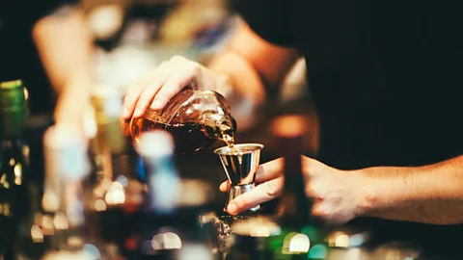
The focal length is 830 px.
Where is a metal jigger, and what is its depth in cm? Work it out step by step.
Pixel: (240, 168)
Edge pixels: (241, 143), (249, 209)
Size in pixels = √((249 - 241)² + (209 - 143)²) = 66 px
Physical size ≈ 7.5 cm
Depth = focal length · physical size / size in pixels = 830 · 7.5 / 66 = 94.3 cm
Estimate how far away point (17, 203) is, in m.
1.083
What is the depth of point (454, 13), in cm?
129.7
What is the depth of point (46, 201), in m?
1.084
